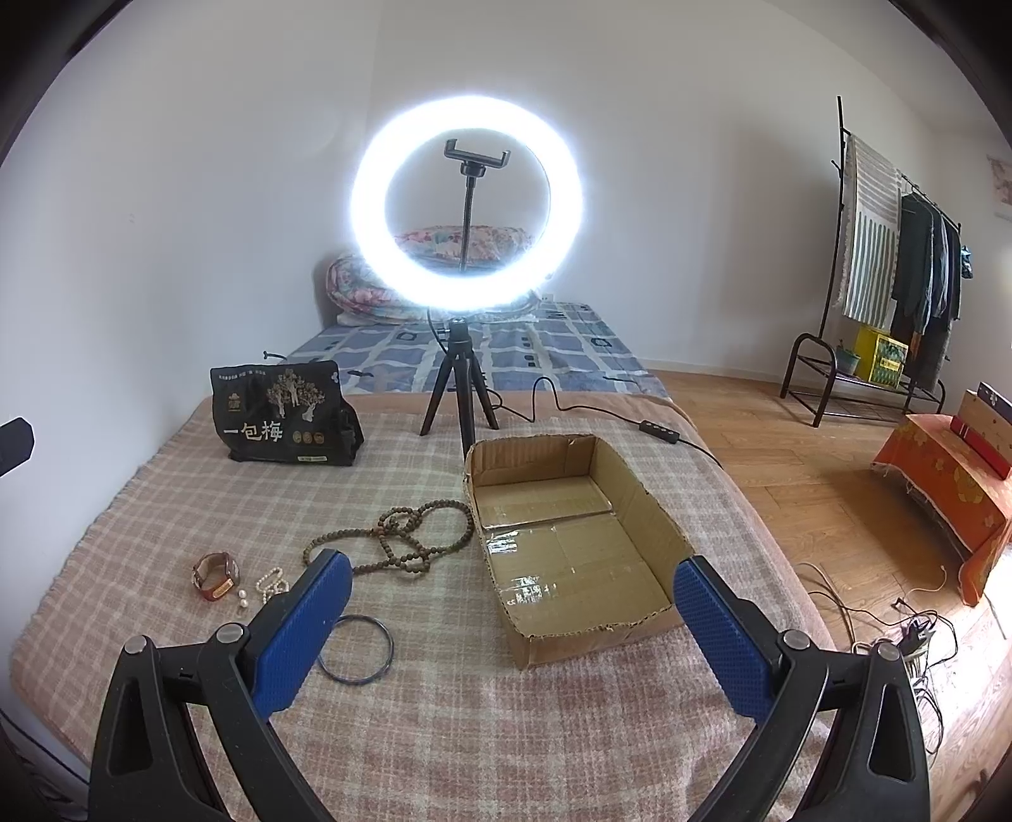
the cardboard box located at <585, 552> span across = 7.3 inches.
the black snack bag located at <283, 412> to the clothes rack located at <827, 369> straight line = 83.7 inches.
nearest to cam (the clothes rack located at <827, 369>|the cardboard box located at <585, 552>) = The cardboard box.
